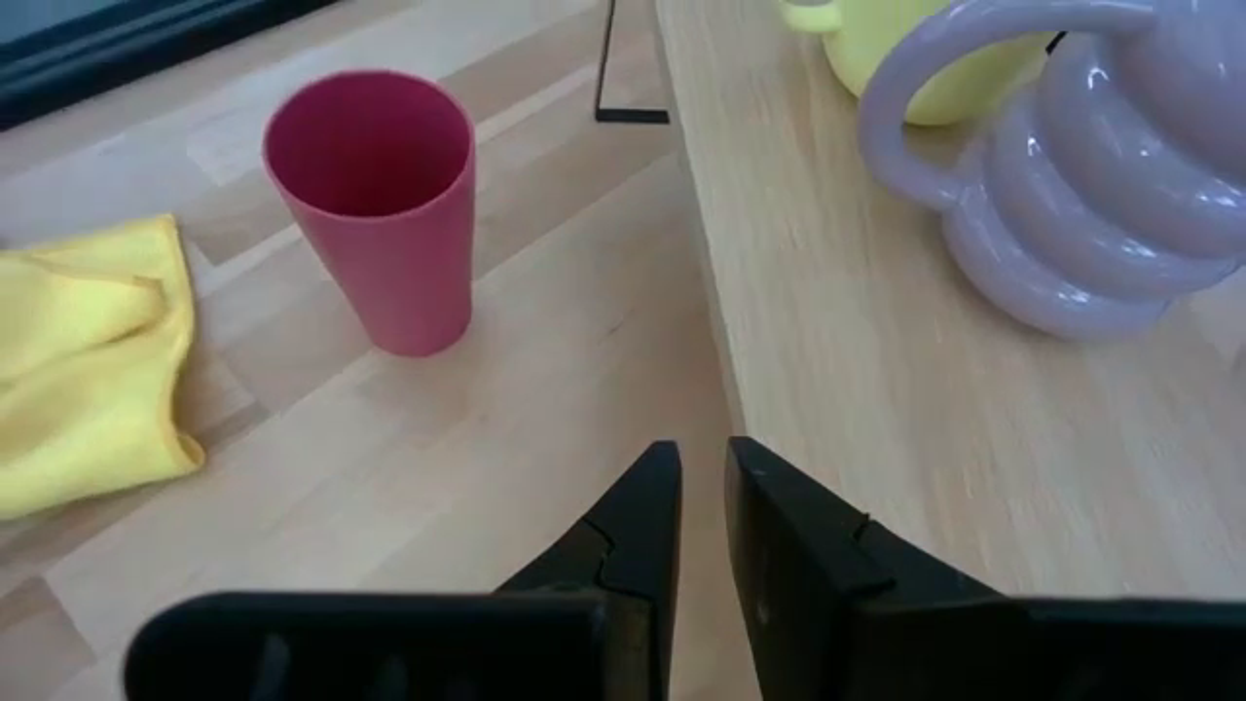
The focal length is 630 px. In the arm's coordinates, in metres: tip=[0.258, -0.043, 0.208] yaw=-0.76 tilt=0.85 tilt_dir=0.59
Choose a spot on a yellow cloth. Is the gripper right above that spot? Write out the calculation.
Yellow cloth: at (98, 300)
Going straight down, the gripper lands at: (540, 603)
Gap right in the image: about -0.233 m
Gap up in the image: about 0.136 m
Image right, in the arm's axes = (cos(yaw), sin(yaw)) = (cos(-0.76), sin(-0.76)) = (0.725, -0.689)
Image up, in the arm's axes = (-sin(yaw), cos(yaw)) = (0.689, 0.725)
Move = gap right * image right + gap up * image up = -0.233 * (0.725, -0.689) + 0.136 * (0.689, 0.725) = (-0.075, 0.259) m
Goal = tip + move = (0.258, -0.043) + (-0.075, 0.259) = (0.183, 0.216) m
Distance to move = sqrt((-0.075)^2 + 0.259^2) = 0.270 m
Lined up (within 0.02 m)? 0.270 >= 0.02, so no
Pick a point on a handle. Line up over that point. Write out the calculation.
Handle: at (919, 55)
Going straight down, the gripper lands at: (540, 603)
Gap right in the image: about 0.072 m
Gap up in the image: about 0.123 m
Image right, in the arm's axes = (cos(yaw), sin(yaw)) = (cos(-0.76), sin(-0.76)) = (0.725, -0.689)
Image up, in the arm's axes = (-sin(yaw), cos(yaw)) = (0.689, 0.725)
Move = gap right * image right + gap up * image up = 0.072 * (0.725, -0.689) + 0.123 * (0.689, 0.725) = (0.137, 0.040) m
Goal = tip + move = (0.258, -0.043) + (0.137, 0.040) = (0.395, -0.003) m
Distance to move = sqrt(0.137^2 + 0.040^2) = 0.143 m
Lined up before the move (within 0.02 m)? 0.143 >= 0.02, so no
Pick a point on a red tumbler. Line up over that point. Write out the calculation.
Red tumbler: at (370, 139)
Going straight down, the gripper lands at: (540, 603)
Gap right in the image: about -0.099 m
Gap up in the image: about 0.181 m
Image right, in the arm's axes = (cos(yaw), sin(yaw)) = (cos(-0.76), sin(-0.76)) = (0.725, -0.689)
Image up, in the arm's axes = (-sin(yaw), cos(yaw)) = (0.689, 0.725)
Move = gap right * image right + gap up * image up = -0.099 * (0.725, -0.689) + 0.181 * (0.689, 0.725) = (0.053, 0.199) m
Goal = tip + move = (0.258, -0.043) + (0.053, 0.199) = (0.311, 0.156) m
Distance to move = sqrt(0.053^2 + 0.199^2) = 0.206 m
Lined up before the move (within 0.02 m)? 0.206 >= 0.02, so no
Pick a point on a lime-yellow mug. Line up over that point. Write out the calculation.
Lime-yellow mug: at (863, 28)
Going straight down, the gripper lands at: (540, 603)
Gap right in the image: about 0.088 m
Gap up in the image: about 0.186 m
Image right, in the arm's axes = (cos(yaw), sin(yaw)) = (cos(-0.76), sin(-0.76)) = (0.725, -0.689)
Image up, in the arm's axes = (-sin(yaw), cos(yaw)) = (0.689, 0.725)
Move = gap right * image right + gap up * image up = 0.088 * (0.725, -0.689) + 0.186 * (0.689, 0.725) = (0.192, 0.074) m
Goal = tip + move = (0.258, -0.043) + (0.192, 0.074) = (0.450, 0.031) m
Distance to move = sqrt(0.192^2 + 0.074^2) = 0.206 m
Lined up before the move (within 0.02 m)? 0.206 >= 0.02, so no
